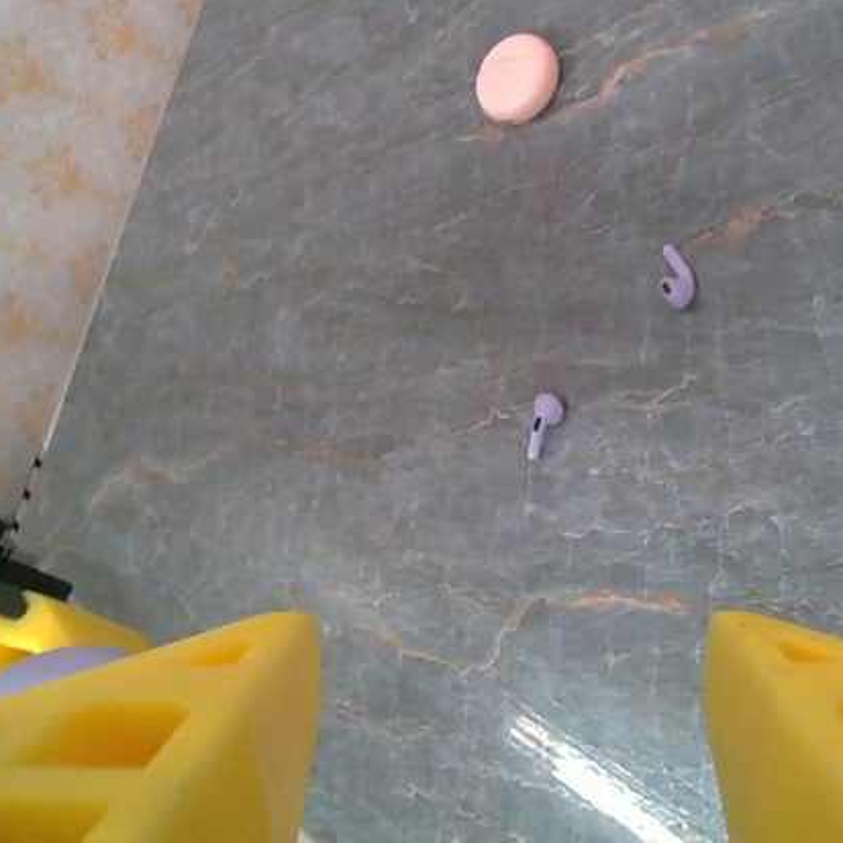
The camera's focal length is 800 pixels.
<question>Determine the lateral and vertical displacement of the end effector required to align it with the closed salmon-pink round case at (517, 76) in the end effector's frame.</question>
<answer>Right by 0.004 m, then up by 0.015 m.</answer>
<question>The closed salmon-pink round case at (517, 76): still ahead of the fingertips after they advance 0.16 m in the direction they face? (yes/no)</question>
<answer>Yes.</answer>
